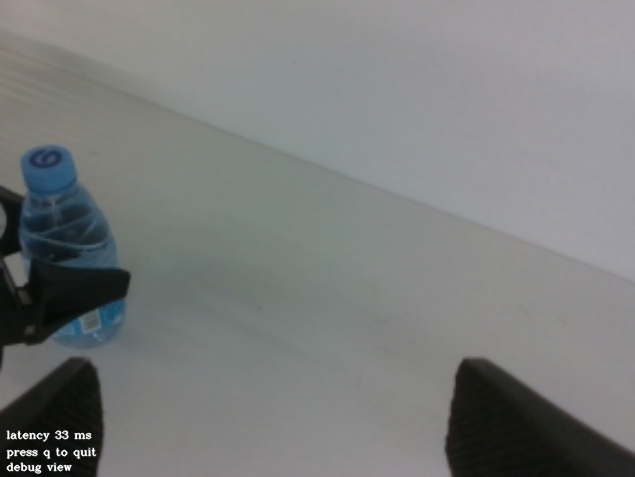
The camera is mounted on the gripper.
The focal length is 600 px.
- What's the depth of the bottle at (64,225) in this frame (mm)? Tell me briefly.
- Estimated at 377 millimeters.
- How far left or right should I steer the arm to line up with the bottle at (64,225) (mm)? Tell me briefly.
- 123 millimeters to the left.
